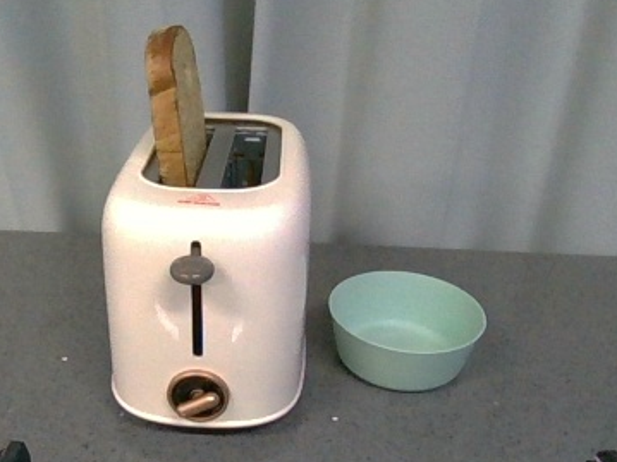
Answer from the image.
Which image direction, left or right, takes a centred tool toward the toaster? -> left
Hit the toaster from its right side, as seen in the image: would it move toward the picture's middle? -> no
If this photo were placed immediately to the left of another photo, would the mint bowl near (406, 327) be closer to the join than to this photo's outer edge? -> yes
